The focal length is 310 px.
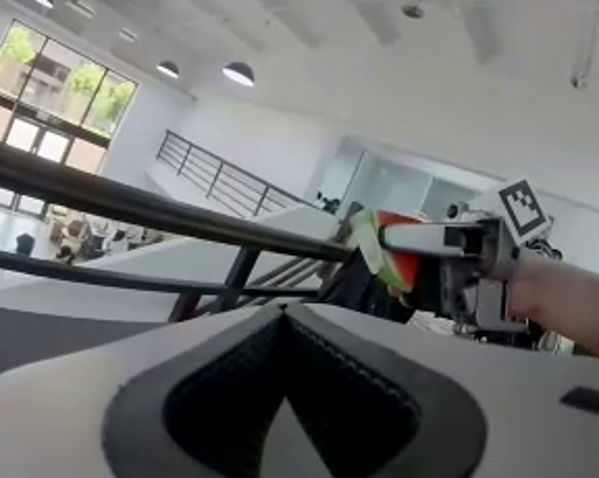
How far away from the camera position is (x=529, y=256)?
29.3cm

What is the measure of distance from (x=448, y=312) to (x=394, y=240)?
0.107 meters

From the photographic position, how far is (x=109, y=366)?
7.3 cm

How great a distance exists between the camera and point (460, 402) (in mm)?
66

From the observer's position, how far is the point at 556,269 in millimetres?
295

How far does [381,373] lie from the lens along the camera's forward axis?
0.254 feet

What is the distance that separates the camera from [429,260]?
326 millimetres

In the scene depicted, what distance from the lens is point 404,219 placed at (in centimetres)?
30.2

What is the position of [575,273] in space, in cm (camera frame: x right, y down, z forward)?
(29.7, 5.5, 29.0)

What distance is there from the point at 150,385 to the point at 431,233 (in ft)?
0.901

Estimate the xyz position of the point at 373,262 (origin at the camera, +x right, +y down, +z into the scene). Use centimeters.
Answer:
(7.4, 2.5, 32.0)

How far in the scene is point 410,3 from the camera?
2.260 m

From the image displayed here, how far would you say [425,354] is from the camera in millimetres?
85

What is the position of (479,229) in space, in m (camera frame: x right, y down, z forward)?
(0.180, -0.003, 0.297)
